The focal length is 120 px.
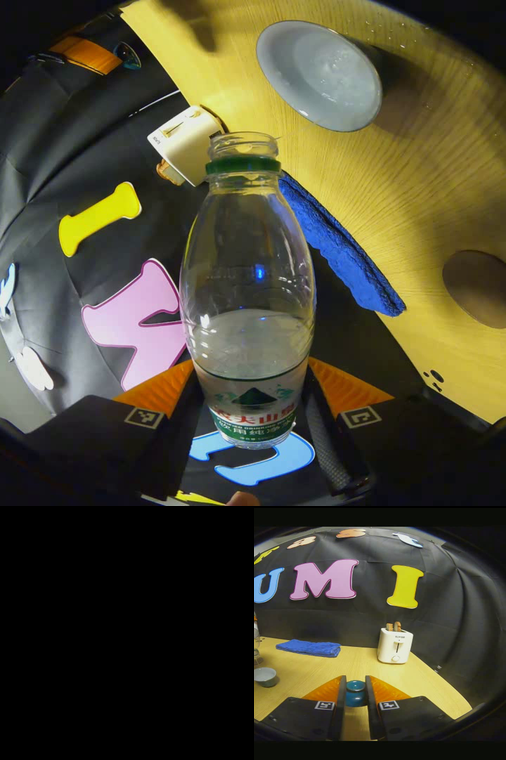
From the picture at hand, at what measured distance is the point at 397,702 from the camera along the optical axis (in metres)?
0.071

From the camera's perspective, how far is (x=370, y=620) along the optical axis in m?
0.597

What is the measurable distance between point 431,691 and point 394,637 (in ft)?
0.836

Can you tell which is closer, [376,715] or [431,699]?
[376,715]

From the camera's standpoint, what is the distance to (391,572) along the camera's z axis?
530 mm

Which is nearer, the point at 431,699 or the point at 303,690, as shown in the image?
the point at 303,690

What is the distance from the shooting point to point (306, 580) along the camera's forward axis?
0.460 meters

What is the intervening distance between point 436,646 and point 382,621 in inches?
15.86

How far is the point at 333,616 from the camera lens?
558 mm

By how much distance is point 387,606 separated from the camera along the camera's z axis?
58.1 centimetres

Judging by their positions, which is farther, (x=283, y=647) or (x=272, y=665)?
(x=283, y=647)

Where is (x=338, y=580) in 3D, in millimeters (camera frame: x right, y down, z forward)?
(-204, -330, 498)

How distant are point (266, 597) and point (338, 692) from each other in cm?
82.1

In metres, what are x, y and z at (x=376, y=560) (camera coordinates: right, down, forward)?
(0.007, -0.470, 0.504)

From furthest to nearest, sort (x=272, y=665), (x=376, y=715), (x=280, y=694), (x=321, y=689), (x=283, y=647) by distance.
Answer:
(x=283, y=647), (x=272, y=665), (x=280, y=694), (x=321, y=689), (x=376, y=715)

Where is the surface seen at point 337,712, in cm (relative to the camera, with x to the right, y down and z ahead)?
(-2.6, 6.4, 5.7)

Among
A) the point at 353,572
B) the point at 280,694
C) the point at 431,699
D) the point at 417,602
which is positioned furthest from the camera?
the point at 417,602

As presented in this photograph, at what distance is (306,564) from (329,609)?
382 mm

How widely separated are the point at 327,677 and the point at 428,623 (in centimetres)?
59.6

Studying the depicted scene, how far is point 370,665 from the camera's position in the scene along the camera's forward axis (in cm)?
42.4

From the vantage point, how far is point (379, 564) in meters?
0.512

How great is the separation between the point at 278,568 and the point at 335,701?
89.4cm

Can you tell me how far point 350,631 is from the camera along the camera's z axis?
0.603 meters
